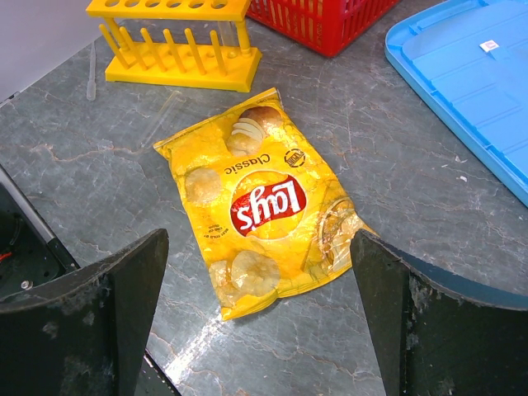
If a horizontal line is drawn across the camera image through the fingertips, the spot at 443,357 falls below it.
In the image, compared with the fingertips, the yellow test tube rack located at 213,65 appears higher.
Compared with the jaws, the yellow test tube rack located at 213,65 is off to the left.
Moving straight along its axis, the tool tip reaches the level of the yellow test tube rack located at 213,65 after 14.4 in.
